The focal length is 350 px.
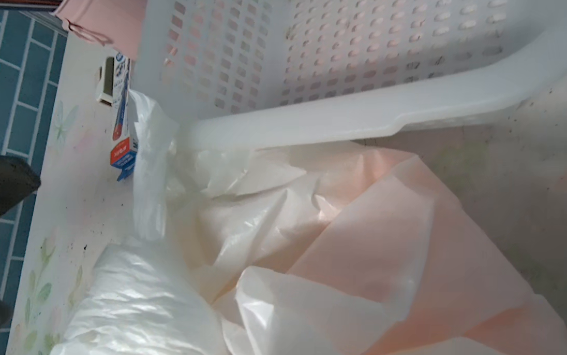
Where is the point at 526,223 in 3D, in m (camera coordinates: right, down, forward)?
(0.129, 0.023, 0.175)

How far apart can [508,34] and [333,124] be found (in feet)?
0.454

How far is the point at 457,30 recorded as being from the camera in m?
0.224

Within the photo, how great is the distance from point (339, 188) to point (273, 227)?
37 millimetres

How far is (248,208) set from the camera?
172 mm

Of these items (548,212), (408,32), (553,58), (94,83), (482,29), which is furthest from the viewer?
(94,83)

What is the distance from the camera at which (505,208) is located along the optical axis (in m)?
0.183

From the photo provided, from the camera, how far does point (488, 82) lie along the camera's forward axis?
0.107 metres

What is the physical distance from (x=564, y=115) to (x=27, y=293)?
2.474 feet

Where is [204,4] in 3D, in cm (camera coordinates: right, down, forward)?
(-5.6, -11.5, 27.3)

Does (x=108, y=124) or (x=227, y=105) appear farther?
(x=108, y=124)

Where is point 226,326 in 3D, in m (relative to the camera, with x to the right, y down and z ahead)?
(-0.022, 0.056, 0.136)

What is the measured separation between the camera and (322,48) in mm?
296

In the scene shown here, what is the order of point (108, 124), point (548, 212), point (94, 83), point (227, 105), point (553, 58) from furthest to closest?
point (94, 83)
point (108, 124)
point (227, 105)
point (548, 212)
point (553, 58)

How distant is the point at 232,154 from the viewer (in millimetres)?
181

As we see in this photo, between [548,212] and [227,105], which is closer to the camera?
[548,212]

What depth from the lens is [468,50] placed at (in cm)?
21.6

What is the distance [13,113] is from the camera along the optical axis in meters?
0.730

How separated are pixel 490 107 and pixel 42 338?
25.48 inches

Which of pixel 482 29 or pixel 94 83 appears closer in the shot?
pixel 482 29

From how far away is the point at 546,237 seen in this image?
16.8cm

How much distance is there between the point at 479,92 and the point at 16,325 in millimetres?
763

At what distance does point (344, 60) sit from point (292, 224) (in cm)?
15.7
